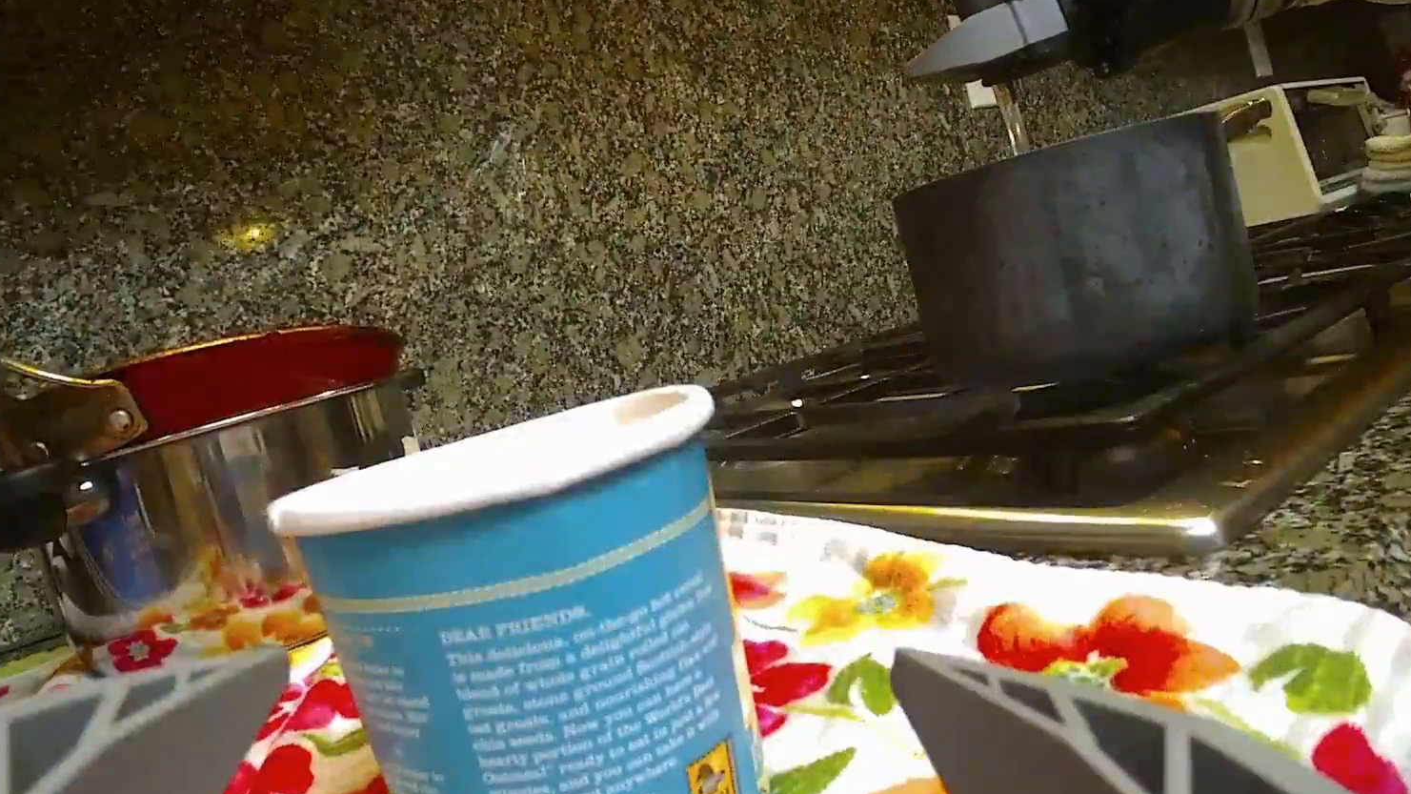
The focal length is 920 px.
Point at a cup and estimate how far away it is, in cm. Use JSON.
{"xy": [523, 589], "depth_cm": 14.2}
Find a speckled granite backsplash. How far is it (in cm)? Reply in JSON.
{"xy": [608, 155], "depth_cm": 81.6}
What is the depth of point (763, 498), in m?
0.41
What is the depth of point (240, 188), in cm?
66.7
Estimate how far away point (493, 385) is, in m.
0.75
